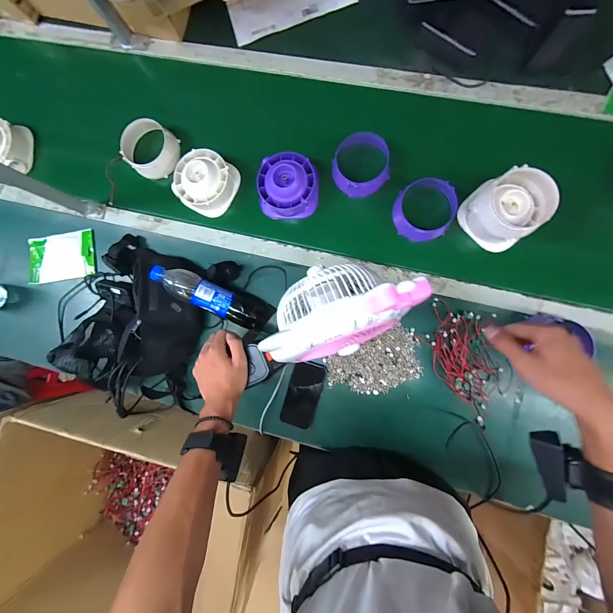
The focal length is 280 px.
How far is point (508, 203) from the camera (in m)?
0.523
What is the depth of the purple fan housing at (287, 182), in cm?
65.3
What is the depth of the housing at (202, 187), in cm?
68.1
